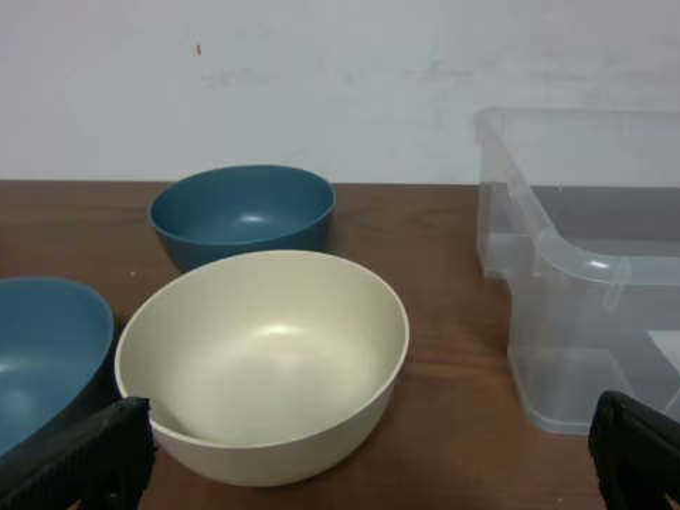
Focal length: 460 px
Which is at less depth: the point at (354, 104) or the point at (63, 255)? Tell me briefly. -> The point at (63, 255) is closer.
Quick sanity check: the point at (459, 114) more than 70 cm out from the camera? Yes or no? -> no
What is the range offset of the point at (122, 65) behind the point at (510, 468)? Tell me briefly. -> 29.2 cm.
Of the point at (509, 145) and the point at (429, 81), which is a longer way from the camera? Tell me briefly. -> the point at (429, 81)
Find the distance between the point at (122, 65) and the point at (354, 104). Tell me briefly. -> Close to 27.6 cm.
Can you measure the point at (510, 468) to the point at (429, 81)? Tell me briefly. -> That's roughly 42.3 cm.
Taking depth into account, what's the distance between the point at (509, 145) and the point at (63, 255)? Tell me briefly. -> It's about 45.1 cm.
